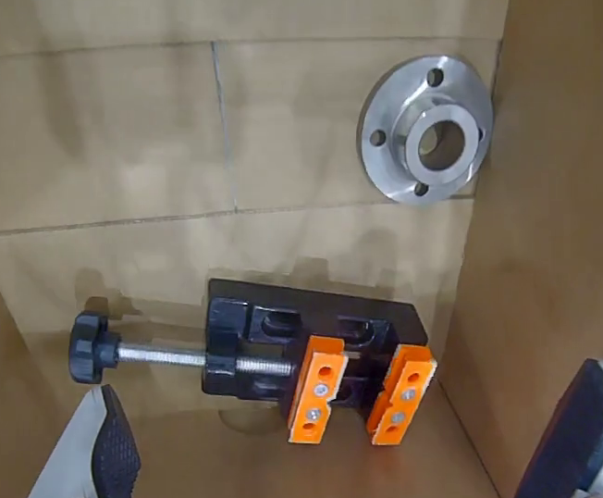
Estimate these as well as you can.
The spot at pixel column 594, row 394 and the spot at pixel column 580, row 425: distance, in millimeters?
6 mm

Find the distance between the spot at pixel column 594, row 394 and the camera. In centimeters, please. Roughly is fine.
8 cm

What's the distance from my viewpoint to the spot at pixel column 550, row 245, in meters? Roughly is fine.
0.17 m

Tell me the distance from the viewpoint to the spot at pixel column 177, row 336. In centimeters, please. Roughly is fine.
22 cm

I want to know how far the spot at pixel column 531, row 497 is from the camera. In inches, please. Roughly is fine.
3 in

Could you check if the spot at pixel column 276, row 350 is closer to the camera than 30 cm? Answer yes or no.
Yes

